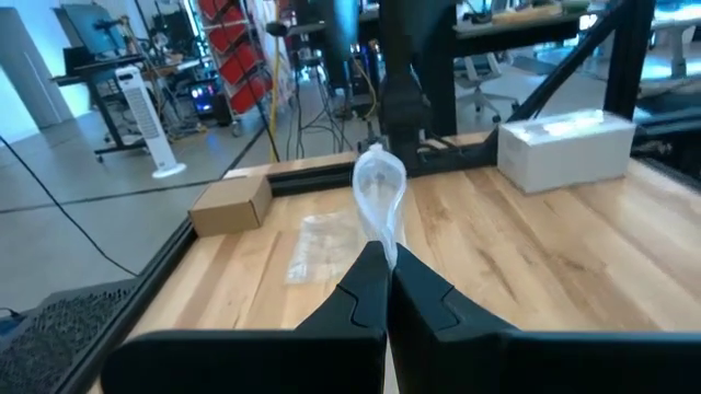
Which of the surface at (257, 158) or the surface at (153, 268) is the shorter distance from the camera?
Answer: That's the surface at (153, 268).
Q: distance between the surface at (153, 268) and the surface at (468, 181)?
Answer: Roughly 0.50 m in a straight line.
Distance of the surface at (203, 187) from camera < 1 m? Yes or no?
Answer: no
